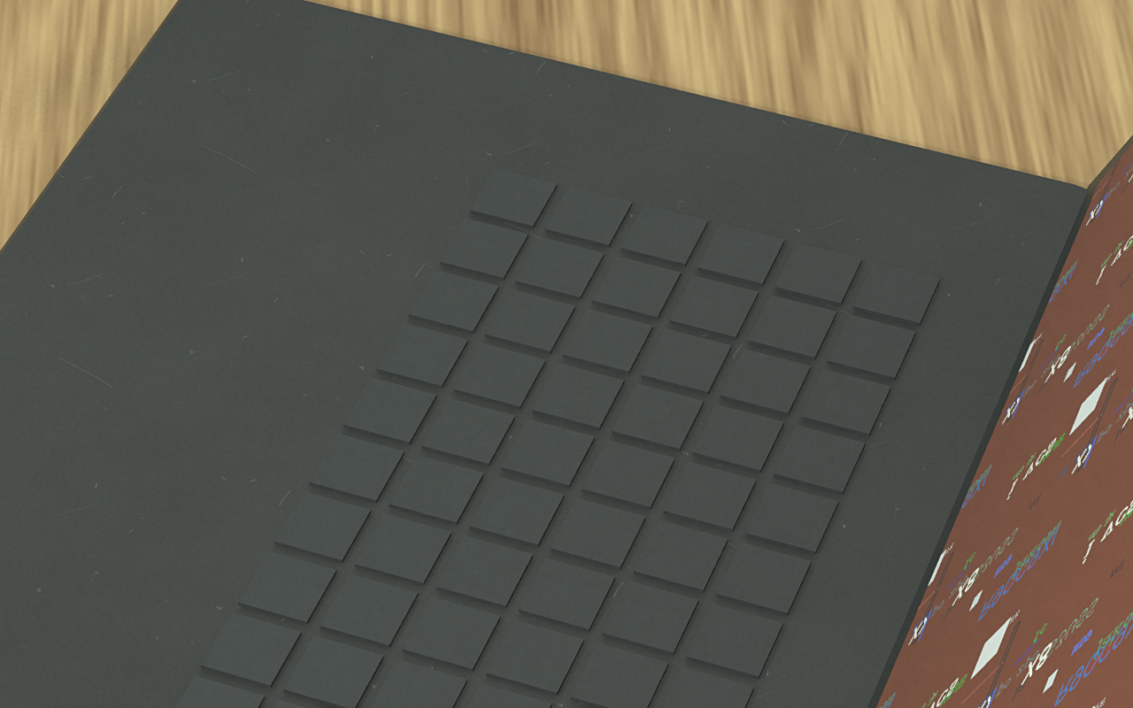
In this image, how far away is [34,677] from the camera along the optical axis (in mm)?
825

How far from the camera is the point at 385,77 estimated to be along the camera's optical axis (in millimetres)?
963

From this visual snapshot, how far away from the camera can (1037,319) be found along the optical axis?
35.19 inches

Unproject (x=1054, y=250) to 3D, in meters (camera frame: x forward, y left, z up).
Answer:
(0.916, -0.114, 0.024)

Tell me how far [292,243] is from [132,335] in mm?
47

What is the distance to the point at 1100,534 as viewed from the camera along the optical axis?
27.88 inches

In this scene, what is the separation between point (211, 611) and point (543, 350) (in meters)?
0.106

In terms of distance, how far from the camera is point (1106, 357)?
2.609ft

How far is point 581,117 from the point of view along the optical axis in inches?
37.49

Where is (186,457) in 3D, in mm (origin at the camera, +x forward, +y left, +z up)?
(871, 84, -23)

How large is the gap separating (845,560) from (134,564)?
15.4 centimetres

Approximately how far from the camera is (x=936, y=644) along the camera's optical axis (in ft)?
2.578

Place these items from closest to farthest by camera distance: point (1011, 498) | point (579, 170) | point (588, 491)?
point (1011, 498)
point (588, 491)
point (579, 170)

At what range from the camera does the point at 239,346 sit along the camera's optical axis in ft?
2.940

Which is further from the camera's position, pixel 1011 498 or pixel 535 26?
pixel 535 26

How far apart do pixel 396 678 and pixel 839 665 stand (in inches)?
3.67

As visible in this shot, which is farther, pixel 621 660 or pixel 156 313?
pixel 156 313

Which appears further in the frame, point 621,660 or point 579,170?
point 579,170

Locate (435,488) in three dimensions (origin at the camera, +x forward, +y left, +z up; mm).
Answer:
(862, 29, -29)

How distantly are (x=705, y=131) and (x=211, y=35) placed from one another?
5.03 inches

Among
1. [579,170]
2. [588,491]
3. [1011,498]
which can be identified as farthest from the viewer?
[579,170]

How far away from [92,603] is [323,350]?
90mm

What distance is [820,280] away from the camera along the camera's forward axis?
90.8 centimetres
